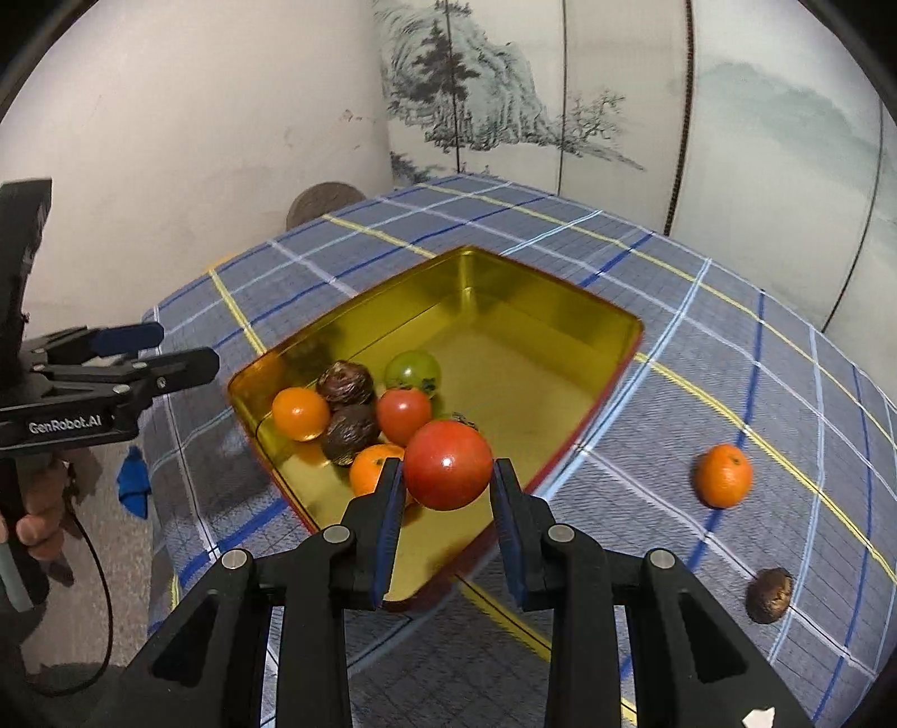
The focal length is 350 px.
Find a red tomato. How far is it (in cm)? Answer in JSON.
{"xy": [447, 469], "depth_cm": 10.3}
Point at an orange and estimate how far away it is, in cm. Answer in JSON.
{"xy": [724, 476], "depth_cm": 14.9}
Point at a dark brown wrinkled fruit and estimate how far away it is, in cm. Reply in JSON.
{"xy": [353, 430], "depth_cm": 18.6}
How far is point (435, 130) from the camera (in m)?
1.238
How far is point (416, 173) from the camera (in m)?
1.504
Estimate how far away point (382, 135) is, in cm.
148.4
